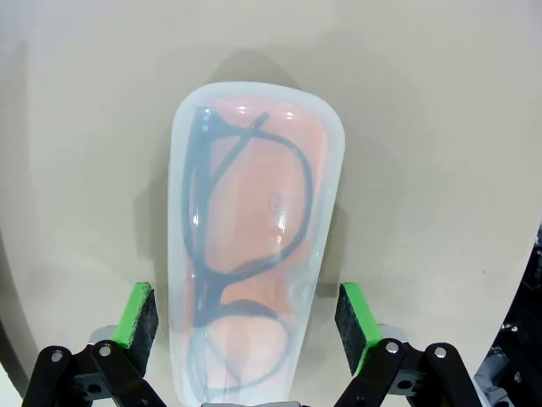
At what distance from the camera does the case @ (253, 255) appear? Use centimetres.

12.5 cm

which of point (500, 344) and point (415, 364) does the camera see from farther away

point (500, 344)

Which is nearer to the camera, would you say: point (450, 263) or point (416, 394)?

point (416, 394)

